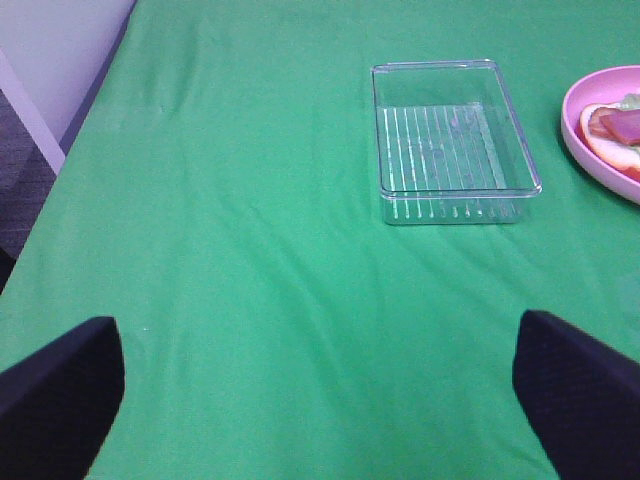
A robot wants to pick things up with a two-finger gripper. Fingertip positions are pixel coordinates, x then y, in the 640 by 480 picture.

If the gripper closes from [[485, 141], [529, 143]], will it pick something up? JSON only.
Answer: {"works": true}

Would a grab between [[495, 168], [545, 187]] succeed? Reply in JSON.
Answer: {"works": true}

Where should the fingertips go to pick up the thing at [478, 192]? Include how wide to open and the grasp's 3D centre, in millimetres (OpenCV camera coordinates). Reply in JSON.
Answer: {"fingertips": [[477, 138], [527, 119]], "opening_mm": 61, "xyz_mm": [186, -89, 499]}

